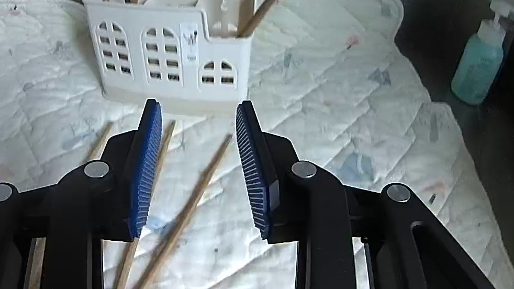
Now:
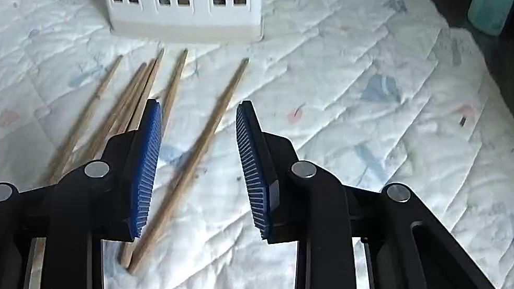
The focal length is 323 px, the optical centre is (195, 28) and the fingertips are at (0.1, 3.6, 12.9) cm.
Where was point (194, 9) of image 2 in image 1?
[184, 84]
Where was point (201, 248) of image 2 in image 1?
out of view
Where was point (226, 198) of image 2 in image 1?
[204, 267]
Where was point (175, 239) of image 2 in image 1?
out of view
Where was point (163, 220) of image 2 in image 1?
[146, 283]
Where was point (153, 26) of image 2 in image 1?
[143, 95]
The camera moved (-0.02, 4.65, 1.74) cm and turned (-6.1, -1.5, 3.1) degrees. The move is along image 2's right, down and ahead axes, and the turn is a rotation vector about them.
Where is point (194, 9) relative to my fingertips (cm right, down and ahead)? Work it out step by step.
Same point in image 1: (184, 84)
Lens distortion: small
Without the rotation = (184, 84) rotated by (6.1, 1.5, -3.1) degrees = (195, 49)
Shift in y = 49 - 9 = 40 px
Pixels from centre = 49 - 28 = 21 px
Depth = (focal length · move down - pixels from centre · move ahead) / shift = (323 · 4.65 - 21 · 1.74) / 40 = (1501.95 - 36.54) / 40 = 1465.41 / 40 = 36.6 cm
Right of the camera = (x - centre x) · depth / focal length = (194 - 195) · 36.6 / 323 = -0.1 cm
Down from the camera = (y - centre y) · depth / focal length = (9 - 28) · 36.6 / 323 = -2.2 cm
Offset = (right, down, depth) - fingertips = (-0.1, -2.2, 36.6) - (0.1, 3.6, 12.9) = (-0.2, -5.8, 23.7) cm
Would closing now pinch that exact spot? no
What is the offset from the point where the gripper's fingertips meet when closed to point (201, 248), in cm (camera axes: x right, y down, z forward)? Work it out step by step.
Same point in image 1: out of view, so can't triangulate
Depth by eye ≈ 18.3 cm
Right of the camera ≈ 0.4 cm
Down from the camera ≈ 15.0 cm
Offset = (right, down, depth) - fingertips = (0.4, 15.0, 18.3) - (0.1, 3.6, 12.9) = (0.3, 11.4, 5.4) cm
Would closing now pinch that exact spot? no
